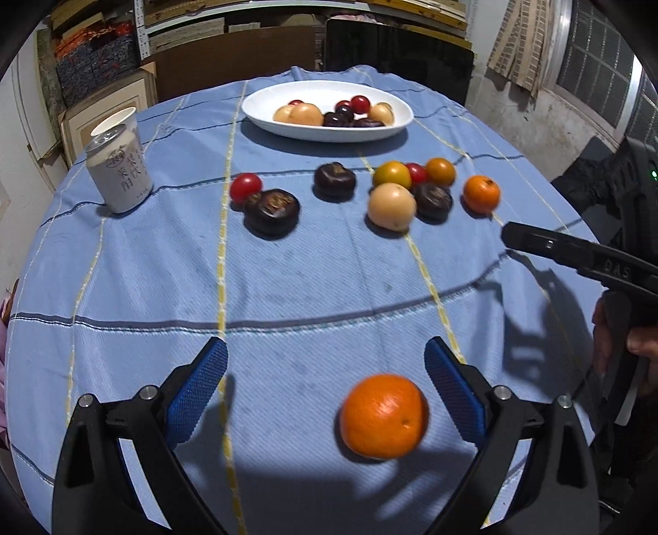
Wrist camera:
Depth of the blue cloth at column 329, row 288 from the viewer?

Its depth is about 0.181 meters.

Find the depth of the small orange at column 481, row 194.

Close to 0.218 meters.

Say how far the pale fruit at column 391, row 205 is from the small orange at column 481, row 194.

I'd say 0.117 meters.

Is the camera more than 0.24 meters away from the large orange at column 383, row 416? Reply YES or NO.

NO.

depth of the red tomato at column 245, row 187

Roughly 0.206 meters from the viewpoint.

